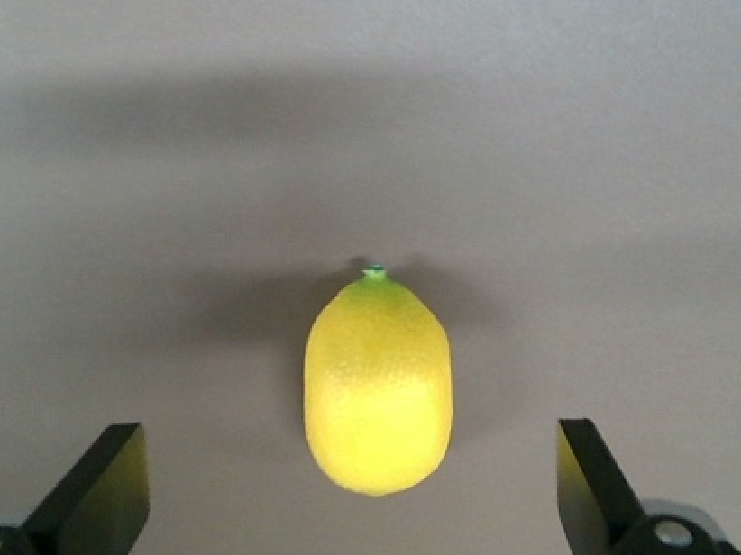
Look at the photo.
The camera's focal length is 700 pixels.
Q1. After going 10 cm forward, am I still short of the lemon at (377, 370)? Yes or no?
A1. No

